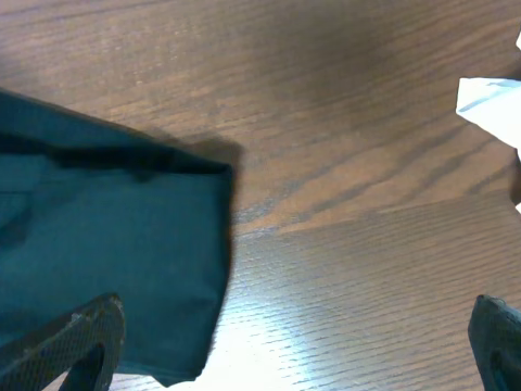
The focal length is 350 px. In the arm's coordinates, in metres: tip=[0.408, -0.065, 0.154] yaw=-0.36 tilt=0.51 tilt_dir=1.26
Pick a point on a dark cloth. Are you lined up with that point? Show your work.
Dark cloth: pixel (89, 207)
Where the gripper would land: (302, 259)
Gap right in the image ≈ -0.146 m
Gap up in the image ≈ 0.036 m
Image right, in the arm's axes = (cos(yaw), sin(yaw)) = (cos(-0.36), sin(-0.36)) = (0.936, -0.352)
Image up, in the arm's axes = (-sin(yaw), cos(yaw)) = (0.352, 0.936)
Move = gap right × image right + gap up × image up = -0.146 × (0.936, -0.352) + 0.036 × (0.352, 0.936) = (-0.124, 0.085) m
Target = tip + move = (0.408, -0.065) + (-0.124, 0.085) = (0.284, 0.020) m
Distance to move = √((-0.124)² + 0.085²) = 0.150 m
Lined up (within 0.02 m)? 0.150 ≥ 0.02, so no
